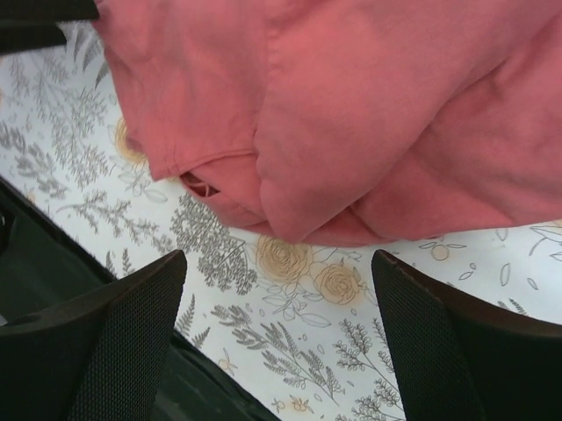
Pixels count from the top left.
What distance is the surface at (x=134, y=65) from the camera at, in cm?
23.9 centimeters

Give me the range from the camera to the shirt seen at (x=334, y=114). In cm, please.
15.1 centimeters

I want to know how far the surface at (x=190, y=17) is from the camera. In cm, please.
18.6 centimeters

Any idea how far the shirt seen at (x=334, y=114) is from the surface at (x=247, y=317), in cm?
16.2 centimeters

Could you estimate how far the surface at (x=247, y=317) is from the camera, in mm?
251 millimeters

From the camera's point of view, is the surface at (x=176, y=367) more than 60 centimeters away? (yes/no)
No

